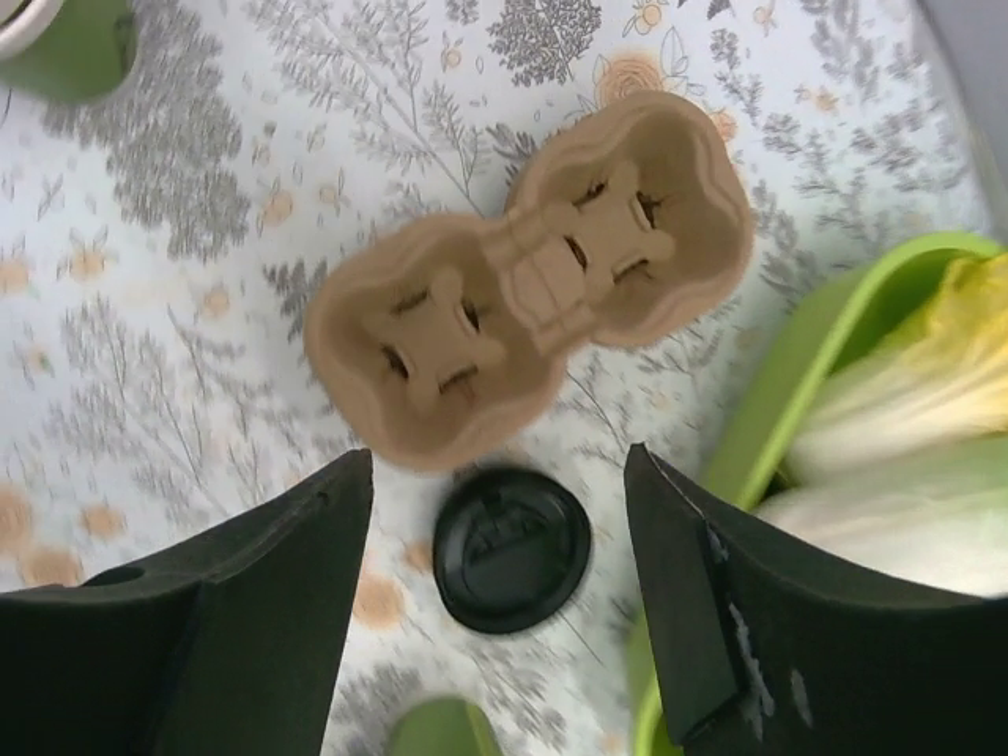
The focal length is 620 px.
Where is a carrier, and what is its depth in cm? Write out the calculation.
Pixel: (528, 284)
Edges: (335, 405), (733, 166)
Apparent size = √((733 − 335)² + (405 − 166)²) = 464 px
True size ≈ 21.4 cm
Depth = focal length × true size / apparent size = 620 × 21.4 / 464 = 28.6 cm
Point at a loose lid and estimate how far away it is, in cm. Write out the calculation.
Pixel: (512, 545)
Edges: (512, 466), (512, 632)
Apparent size = 632 − 466 = 166 px
True size ≈ 9.3 cm
Depth = focal length × true size / apparent size = 620 × 9.3 / 166 = 34.7 cm
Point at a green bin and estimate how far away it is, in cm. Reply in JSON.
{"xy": [819, 363], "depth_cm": 30.4}
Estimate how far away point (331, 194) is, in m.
0.323
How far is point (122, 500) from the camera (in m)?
0.327
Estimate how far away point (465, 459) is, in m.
0.286
